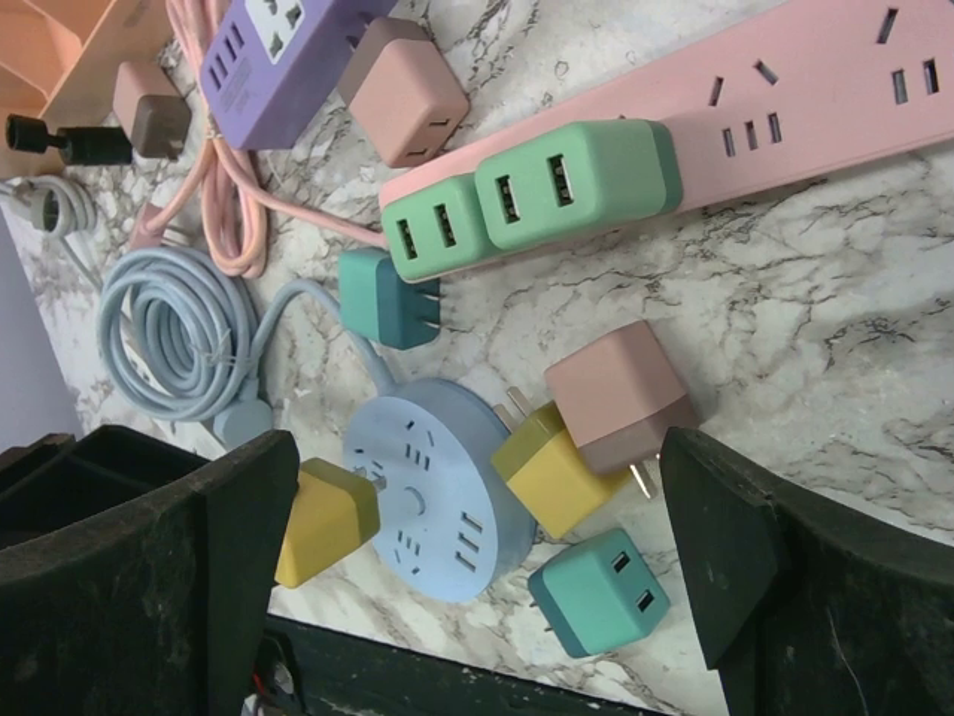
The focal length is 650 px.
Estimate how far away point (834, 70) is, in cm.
15.8
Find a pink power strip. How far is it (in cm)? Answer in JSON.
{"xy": [836, 82], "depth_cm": 15.9}
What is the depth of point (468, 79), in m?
0.263
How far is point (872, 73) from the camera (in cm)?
15.4
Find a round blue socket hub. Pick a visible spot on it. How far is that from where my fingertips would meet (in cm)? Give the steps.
Where the fingertips would meet: at (480, 442), depth: about 14.9 cm
Round blue socket hub: at (424, 439), depth: about 29.7 cm
Forward = object depth - fingertip depth = 29.7 - 14.9 = 14.8 cm
Right of the fingertips: about -3.3 cm
Down from the fingertips: about 1.7 cm
Total distance = sqrt(forward^2 + right^2 + down^2) = sqrt(14.8^2 + (-3.3)^2 + 1.7^2) = 15.3 cm
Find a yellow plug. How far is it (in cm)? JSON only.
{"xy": [555, 485], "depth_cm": 25.7}
